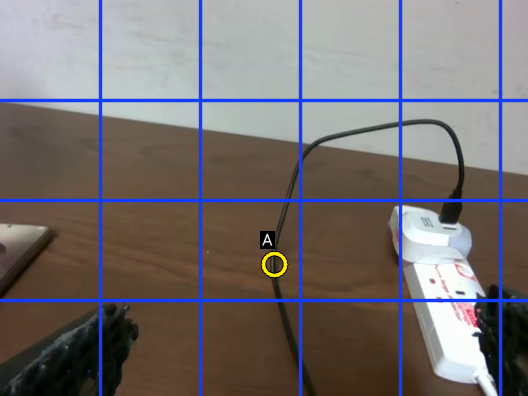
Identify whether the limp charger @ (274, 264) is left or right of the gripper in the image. left
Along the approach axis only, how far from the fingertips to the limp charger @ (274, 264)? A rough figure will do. 22 cm
